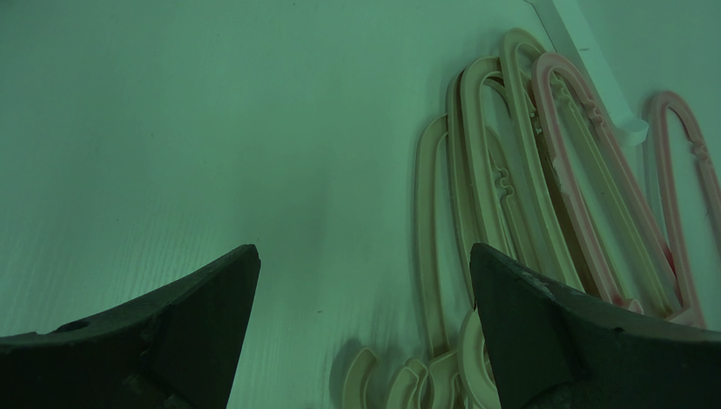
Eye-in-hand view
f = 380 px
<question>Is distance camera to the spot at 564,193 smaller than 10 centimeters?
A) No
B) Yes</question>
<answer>A) No</answer>
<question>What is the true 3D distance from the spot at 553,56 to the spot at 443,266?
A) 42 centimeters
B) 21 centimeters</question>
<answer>B) 21 centimeters</answer>
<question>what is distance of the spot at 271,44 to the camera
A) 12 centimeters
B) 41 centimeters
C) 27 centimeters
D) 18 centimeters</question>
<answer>C) 27 centimeters</answer>
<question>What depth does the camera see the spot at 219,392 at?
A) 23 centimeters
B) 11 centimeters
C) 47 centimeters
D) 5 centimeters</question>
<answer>B) 11 centimeters</answer>
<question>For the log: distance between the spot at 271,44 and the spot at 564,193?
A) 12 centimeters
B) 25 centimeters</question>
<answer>B) 25 centimeters</answer>
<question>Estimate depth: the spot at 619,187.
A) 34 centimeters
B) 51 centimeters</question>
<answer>A) 34 centimeters</answer>
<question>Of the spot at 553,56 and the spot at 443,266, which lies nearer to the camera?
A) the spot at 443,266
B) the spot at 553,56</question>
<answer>A) the spot at 443,266</answer>
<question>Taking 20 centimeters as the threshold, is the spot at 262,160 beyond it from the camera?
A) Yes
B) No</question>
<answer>A) Yes</answer>
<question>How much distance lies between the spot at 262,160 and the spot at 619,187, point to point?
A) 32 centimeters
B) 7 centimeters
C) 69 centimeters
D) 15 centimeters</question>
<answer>A) 32 centimeters</answer>
